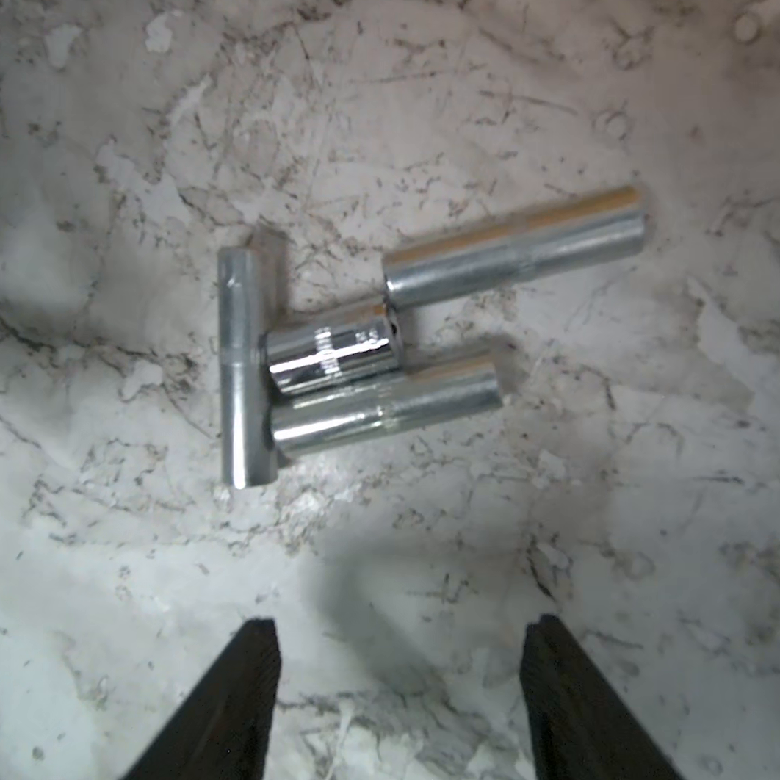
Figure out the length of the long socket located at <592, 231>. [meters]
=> 0.050 m
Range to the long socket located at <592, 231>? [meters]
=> 0.092 m
